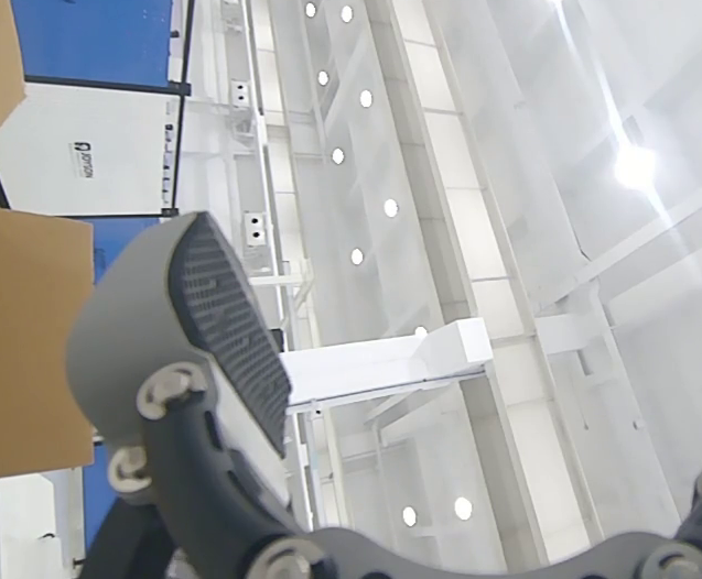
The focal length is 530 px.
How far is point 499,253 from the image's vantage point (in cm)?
568.2

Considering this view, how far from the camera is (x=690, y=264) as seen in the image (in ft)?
12.62

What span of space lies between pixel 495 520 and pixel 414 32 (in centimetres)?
567.3

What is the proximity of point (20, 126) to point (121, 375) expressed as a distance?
11.785 ft

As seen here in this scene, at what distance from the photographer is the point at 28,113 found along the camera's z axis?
3.06 meters

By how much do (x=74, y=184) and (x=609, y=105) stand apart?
4.15 m

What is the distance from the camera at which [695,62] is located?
138.48 inches

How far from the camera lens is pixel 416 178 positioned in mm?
6334

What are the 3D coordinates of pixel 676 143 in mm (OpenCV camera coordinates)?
(2659, -1197, 3827)

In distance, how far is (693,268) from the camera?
383.3cm

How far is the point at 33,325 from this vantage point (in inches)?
20.51

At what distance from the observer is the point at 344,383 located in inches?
223.63

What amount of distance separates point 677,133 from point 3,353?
181.29 inches

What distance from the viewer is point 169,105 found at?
3061 millimetres

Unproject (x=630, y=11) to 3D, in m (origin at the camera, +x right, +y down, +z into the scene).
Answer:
(2.367, -2.420, 3.946)

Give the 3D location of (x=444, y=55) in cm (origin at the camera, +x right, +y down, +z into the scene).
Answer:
(107.2, -282.2, 604.1)
